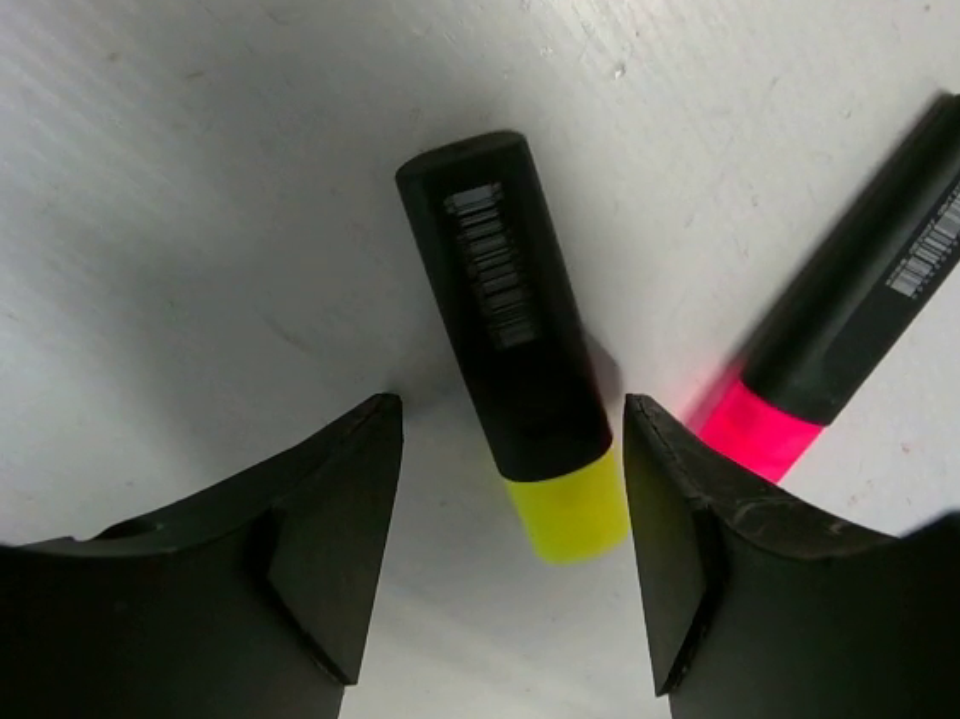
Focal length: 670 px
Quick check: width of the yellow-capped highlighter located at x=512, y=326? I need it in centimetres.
2.6

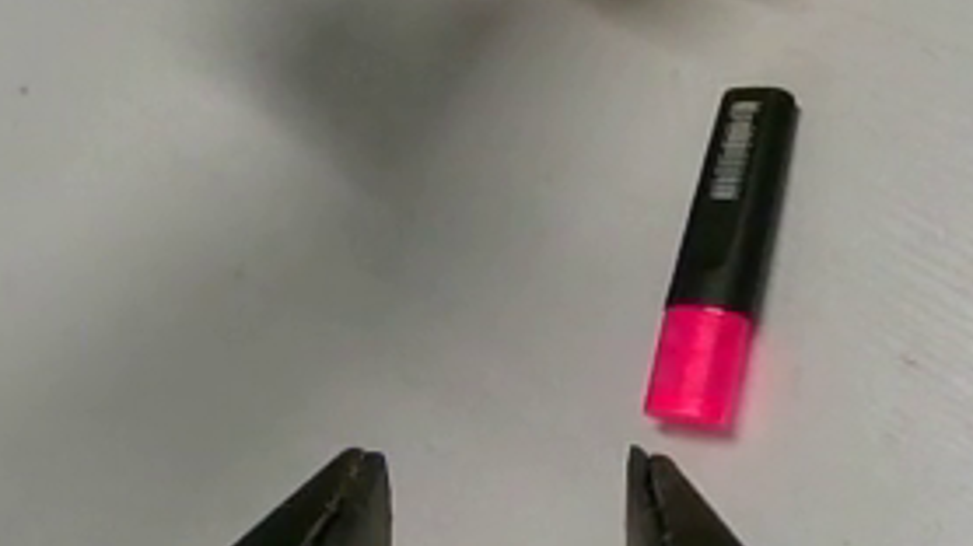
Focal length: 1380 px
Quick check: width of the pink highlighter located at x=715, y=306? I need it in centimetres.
2.8

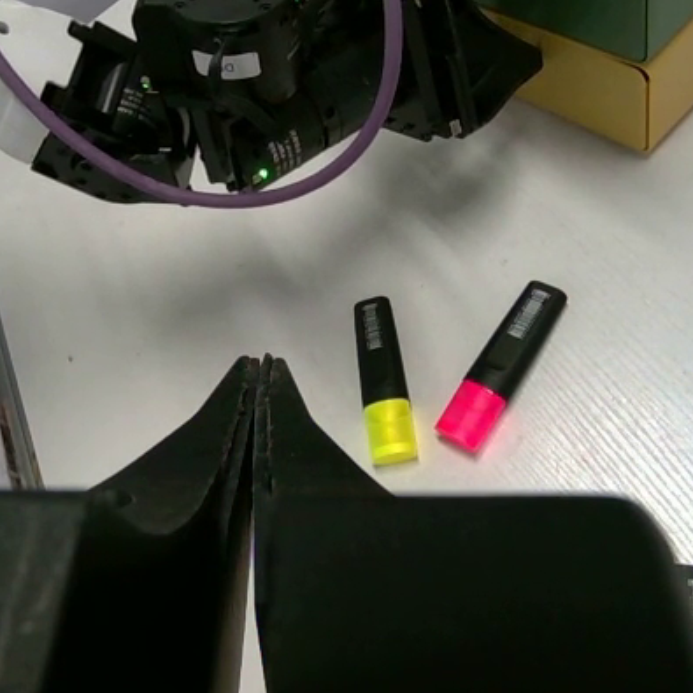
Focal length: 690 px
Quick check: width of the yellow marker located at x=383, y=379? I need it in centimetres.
2.6

